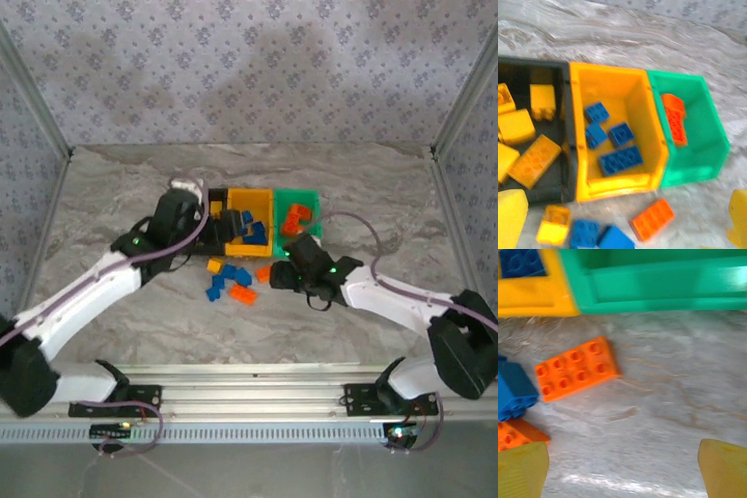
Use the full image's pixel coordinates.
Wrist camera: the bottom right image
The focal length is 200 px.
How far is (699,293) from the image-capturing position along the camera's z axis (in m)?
0.12

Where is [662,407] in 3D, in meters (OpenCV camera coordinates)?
(0.030, 0.026, 0.154)

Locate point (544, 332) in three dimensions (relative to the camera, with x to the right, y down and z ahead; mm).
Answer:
(-72, -37, 185)

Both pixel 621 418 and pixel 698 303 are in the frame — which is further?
pixel 621 418

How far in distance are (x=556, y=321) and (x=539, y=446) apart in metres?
0.13

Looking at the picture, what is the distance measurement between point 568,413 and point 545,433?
2.9 cm

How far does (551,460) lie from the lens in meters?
0.18

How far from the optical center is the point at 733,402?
0.14 metres

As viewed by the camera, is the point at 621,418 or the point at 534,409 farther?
the point at 534,409

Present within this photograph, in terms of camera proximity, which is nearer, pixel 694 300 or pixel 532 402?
pixel 694 300

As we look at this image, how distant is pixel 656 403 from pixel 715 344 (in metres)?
0.06

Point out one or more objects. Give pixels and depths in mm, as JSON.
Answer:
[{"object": "blue lego", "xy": [501, 389], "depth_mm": 156}, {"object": "green bin", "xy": [672, 285], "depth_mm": 117}, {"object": "orange lego", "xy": [578, 368], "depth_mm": 153}]

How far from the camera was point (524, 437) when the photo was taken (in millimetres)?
162

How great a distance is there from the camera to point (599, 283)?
124 millimetres

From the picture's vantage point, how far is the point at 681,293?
11.9 cm

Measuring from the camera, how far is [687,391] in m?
0.15

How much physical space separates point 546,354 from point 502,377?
0.136 ft

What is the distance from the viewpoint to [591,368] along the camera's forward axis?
150 mm
